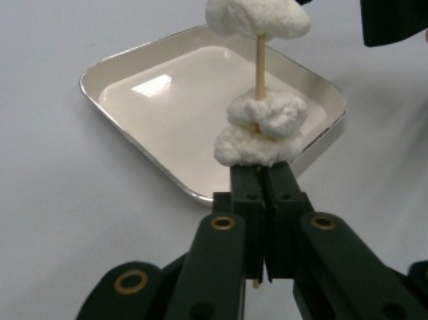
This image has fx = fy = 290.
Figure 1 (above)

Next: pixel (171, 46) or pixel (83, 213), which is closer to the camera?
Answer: Pixel (83, 213)
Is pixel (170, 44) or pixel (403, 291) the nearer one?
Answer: Pixel (403, 291)
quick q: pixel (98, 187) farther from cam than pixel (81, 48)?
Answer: No
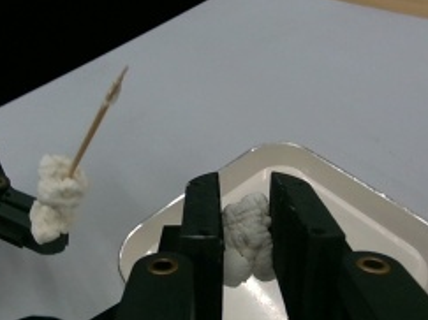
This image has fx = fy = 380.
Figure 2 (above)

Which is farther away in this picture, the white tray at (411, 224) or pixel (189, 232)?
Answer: The white tray at (411, 224)
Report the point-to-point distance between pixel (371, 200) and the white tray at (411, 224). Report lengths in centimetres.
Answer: 2.7 cm
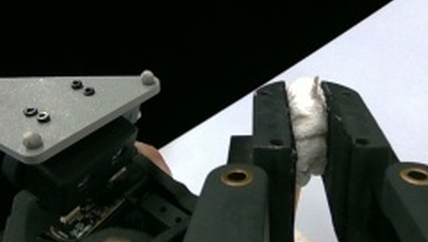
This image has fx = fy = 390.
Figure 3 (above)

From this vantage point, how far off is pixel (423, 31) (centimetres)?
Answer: 39.5 cm
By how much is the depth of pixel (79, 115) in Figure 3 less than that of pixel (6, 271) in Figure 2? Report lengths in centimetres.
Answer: 12.0 cm
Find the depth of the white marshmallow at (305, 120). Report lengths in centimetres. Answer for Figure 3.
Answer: 10.0 cm
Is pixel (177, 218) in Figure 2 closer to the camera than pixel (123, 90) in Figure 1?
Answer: No
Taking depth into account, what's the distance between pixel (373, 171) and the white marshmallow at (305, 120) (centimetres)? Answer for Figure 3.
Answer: 2.8 cm
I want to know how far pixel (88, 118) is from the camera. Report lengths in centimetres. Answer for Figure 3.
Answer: 16.0 cm
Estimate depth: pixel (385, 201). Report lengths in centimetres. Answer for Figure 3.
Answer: 6.8 cm
